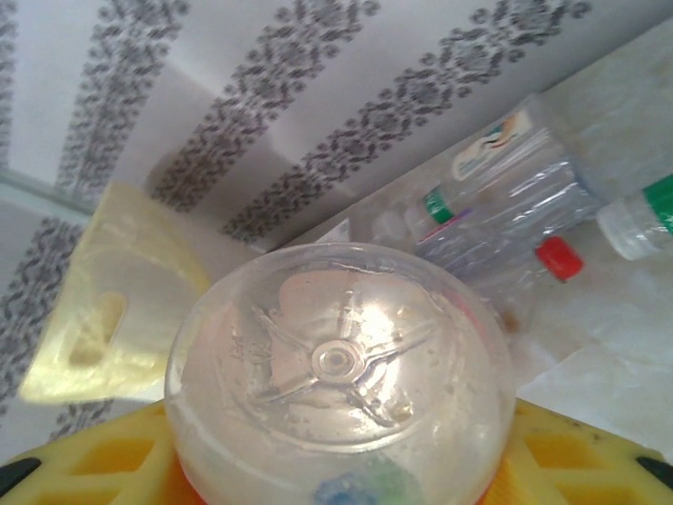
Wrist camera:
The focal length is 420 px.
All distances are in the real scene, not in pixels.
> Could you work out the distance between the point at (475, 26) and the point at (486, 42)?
2.0 cm
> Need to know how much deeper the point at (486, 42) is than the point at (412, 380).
31.7 cm
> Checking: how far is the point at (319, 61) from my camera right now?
42.6 cm
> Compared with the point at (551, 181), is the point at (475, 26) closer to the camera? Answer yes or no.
No
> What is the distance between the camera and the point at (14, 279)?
65.4 cm
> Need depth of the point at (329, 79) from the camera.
44.4 cm
